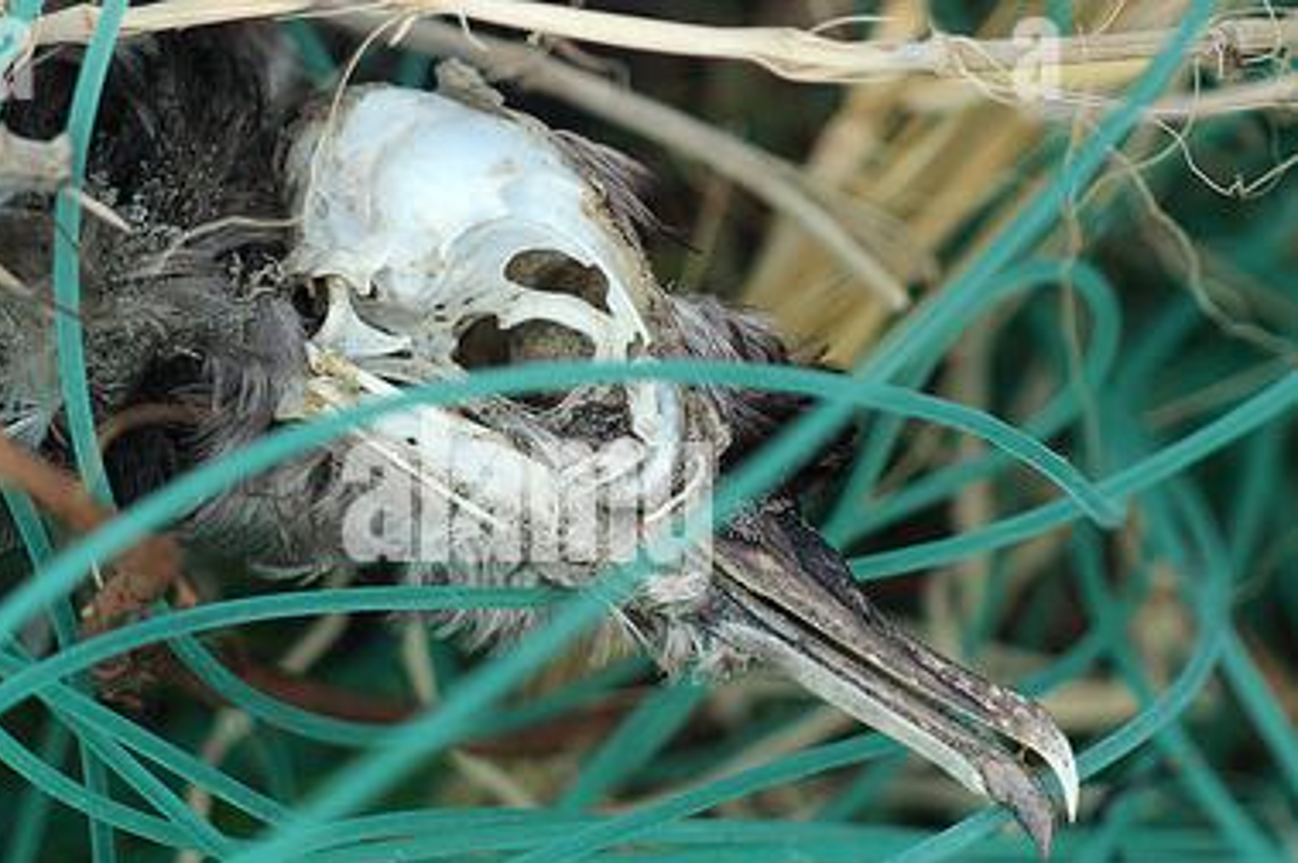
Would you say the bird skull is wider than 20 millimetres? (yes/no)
Yes

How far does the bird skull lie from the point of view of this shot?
326 millimetres

